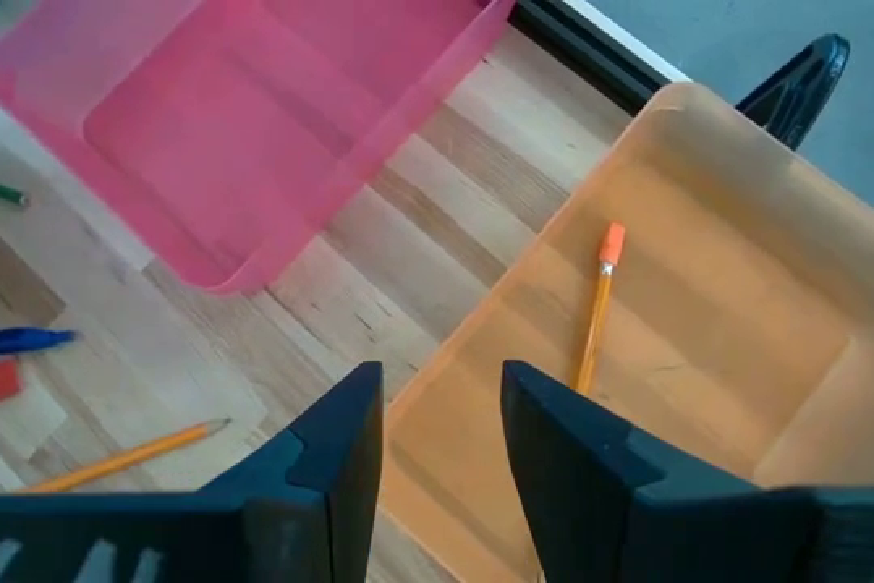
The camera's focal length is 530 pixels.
tool-frame planar end effector move to the orange pencil at (135,455)	left: 16 centimeters / down: 14 centimeters
fingertip-to-orange bin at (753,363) distance	27 centimeters
fingertip-to-blue pen distance	32 centimeters
TCP approach distance the orange pencil at (135,455)	15 centimeters
